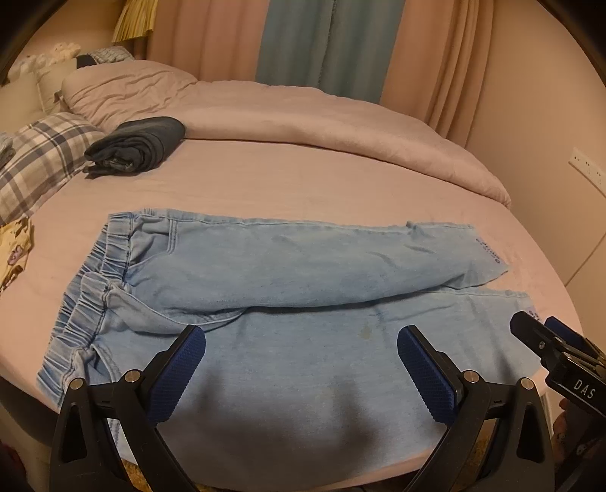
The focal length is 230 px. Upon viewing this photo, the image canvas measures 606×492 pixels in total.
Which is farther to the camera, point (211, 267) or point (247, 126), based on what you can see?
point (247, 126)

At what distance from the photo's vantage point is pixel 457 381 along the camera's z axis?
6.0 cm

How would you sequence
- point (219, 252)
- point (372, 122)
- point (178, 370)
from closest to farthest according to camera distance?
1. point (178, 370)
2. point (219, 252)
3. point (372, 122)

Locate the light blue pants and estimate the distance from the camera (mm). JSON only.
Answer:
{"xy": [265, 273], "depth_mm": 222}

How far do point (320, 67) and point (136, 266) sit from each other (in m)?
1.368

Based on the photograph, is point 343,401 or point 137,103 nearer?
point 343,401

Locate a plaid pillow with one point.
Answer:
[42, 155]

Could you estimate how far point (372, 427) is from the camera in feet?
0.485

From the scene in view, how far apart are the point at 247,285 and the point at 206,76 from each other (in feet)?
4.820

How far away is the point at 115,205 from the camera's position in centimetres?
30.7

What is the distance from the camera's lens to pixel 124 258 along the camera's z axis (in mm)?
202

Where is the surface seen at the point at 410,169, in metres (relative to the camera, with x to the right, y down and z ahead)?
(0.338, -0.274, 0.631)

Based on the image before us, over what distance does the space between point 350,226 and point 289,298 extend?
0.187 metres

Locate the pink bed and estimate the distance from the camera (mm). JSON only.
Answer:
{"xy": [303, 182], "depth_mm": 437}

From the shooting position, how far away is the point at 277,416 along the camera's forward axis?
5.82 inches

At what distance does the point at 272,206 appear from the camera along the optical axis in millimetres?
359

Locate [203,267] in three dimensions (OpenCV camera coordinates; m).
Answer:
(-0.100, 0.010, 0.224)

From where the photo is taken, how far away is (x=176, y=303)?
0.612ft

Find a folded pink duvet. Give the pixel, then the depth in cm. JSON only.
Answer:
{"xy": [322, 125], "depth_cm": 57.4}

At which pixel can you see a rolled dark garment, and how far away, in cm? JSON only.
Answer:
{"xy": [136, 151], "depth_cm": 36.1}

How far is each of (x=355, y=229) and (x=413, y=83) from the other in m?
1.418

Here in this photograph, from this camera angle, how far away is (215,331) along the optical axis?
0.191m
